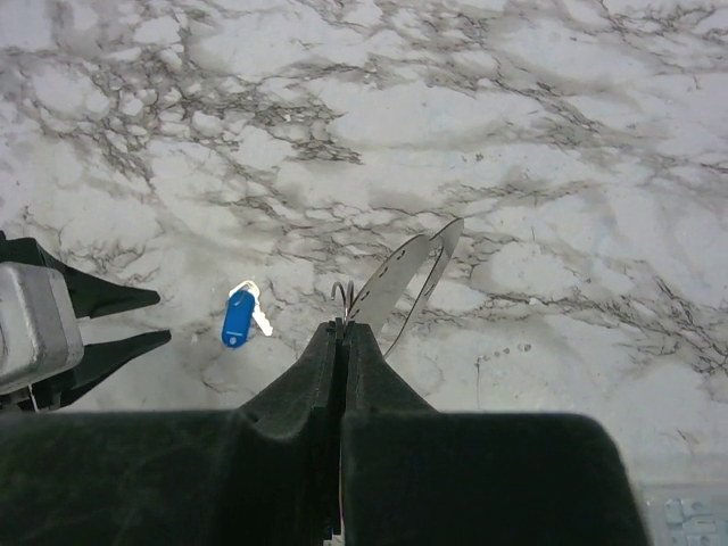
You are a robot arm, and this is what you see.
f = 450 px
Of the surface at (124, 391) and the surface at (451, 443), the one nearer the lens is the surface at (451, 443).
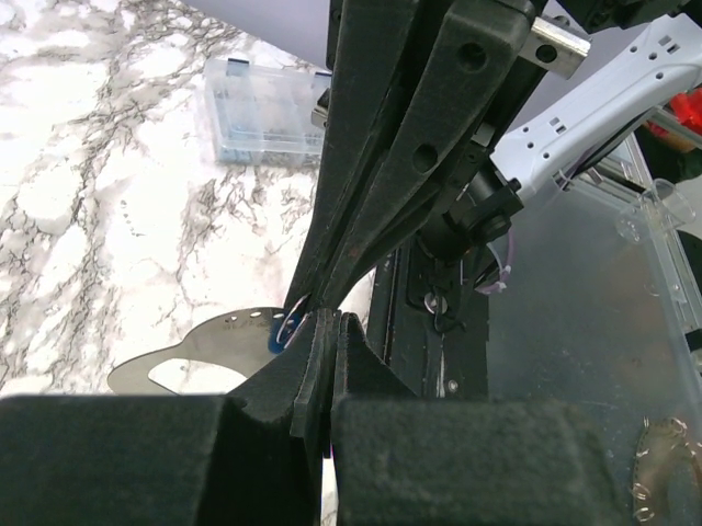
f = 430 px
Of the surface at (562, 52) and the surface at (378, 286), the one nearer the lens is the surface at (562, 52).
